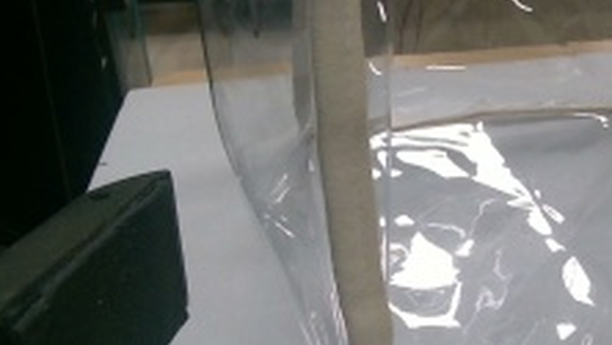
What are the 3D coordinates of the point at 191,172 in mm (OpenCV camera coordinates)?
(-58, 0, 328)

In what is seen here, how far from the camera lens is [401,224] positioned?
26.6 centimetres

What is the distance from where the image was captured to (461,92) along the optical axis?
39.1 cm

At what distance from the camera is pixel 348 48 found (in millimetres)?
113

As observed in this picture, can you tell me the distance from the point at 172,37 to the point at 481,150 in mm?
3165

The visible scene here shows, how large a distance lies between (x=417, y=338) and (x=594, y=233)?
0.333ft

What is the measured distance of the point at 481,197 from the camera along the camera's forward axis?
282mm

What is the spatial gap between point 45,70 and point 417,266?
45.72 inches

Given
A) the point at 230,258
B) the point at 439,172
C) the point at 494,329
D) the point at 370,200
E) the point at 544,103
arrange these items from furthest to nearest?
the point at 544,103 → the point at 439,172 → the point at 230,258 → the point at 494,329 → the point at 370,200

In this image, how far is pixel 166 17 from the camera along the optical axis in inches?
144.86

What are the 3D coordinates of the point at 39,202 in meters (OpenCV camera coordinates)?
(-0.541, 0.064, 1.355)

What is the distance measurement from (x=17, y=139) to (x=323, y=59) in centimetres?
130.0

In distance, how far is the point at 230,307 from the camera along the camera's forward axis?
9.31 inches

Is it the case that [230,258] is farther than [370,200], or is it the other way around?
[230,258]

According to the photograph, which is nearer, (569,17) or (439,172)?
(439,172)

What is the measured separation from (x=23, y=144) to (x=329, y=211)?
129.8cm

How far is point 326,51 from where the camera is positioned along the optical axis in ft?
0.37

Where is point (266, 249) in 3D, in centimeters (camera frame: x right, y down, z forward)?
(-1.6, 3.4, 26.6)

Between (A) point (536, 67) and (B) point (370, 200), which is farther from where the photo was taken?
(A) point (536, 67)

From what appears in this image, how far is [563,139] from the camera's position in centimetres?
33.1

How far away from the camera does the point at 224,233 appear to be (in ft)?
0.91

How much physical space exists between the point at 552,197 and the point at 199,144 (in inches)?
7.83

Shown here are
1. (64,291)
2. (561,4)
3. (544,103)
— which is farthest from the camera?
(561,4)
